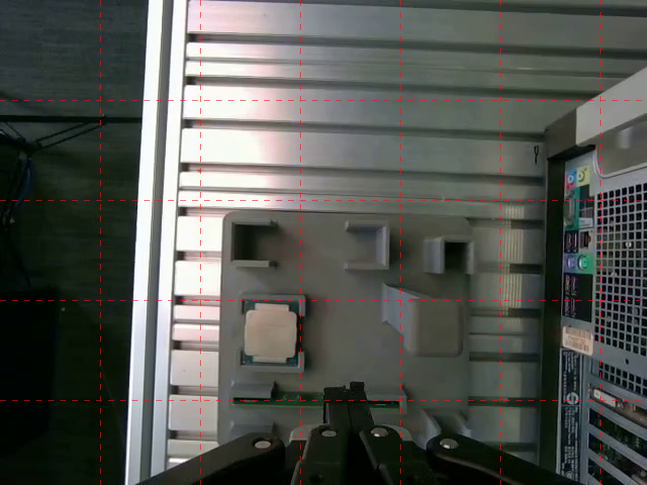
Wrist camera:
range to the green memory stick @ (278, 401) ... 0.33 metres.
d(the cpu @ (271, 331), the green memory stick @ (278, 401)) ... 0.06 metres.
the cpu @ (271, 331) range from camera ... 0.34 metres.
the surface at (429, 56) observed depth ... 0.36 metres.
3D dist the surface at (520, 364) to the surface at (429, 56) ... 0.29 metres.
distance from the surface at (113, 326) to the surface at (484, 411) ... 1.16 metres.
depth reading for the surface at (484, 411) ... 0.36 metres.
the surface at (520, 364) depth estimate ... 0.36 metres.
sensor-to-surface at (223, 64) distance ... 0.37 metres.
